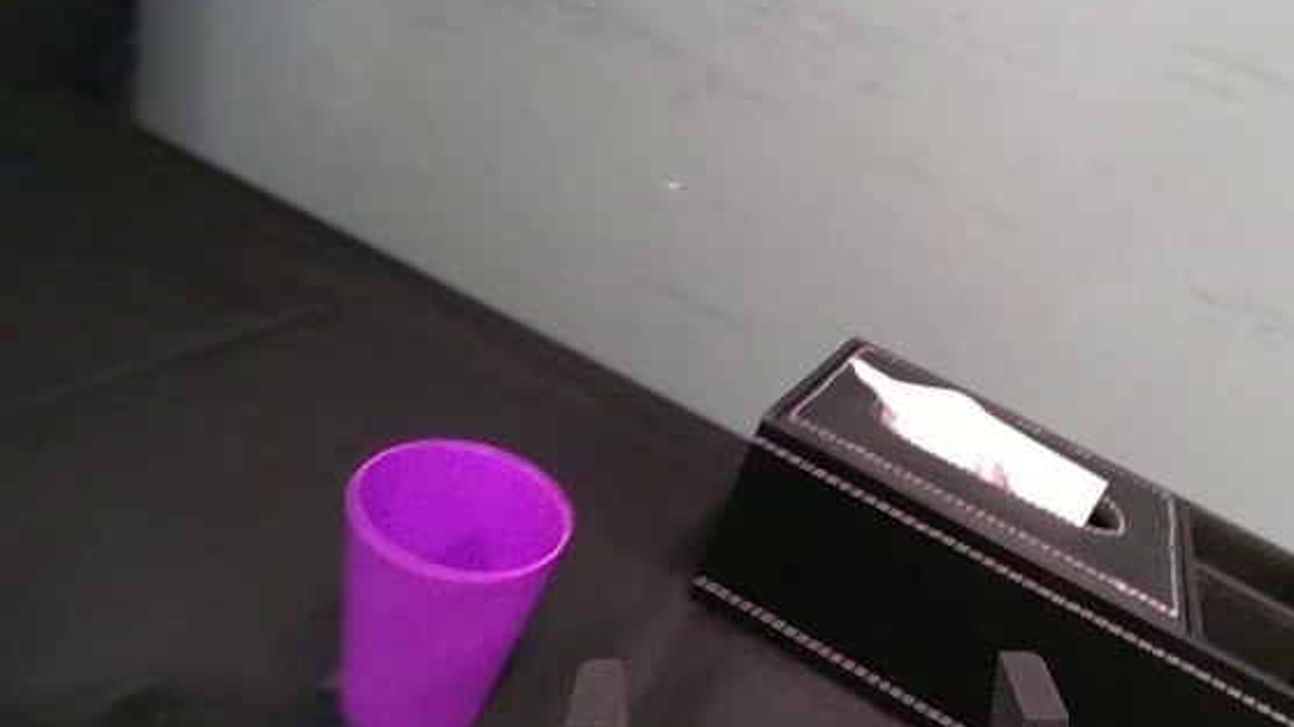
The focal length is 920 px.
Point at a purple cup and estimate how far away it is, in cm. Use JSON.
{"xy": [447, 591], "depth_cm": 24.4}
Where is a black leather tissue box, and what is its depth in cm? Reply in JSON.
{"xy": [1044, 540], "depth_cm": 34.3}
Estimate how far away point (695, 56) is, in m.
0.740
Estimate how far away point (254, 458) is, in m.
0.377
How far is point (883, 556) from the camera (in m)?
0.350
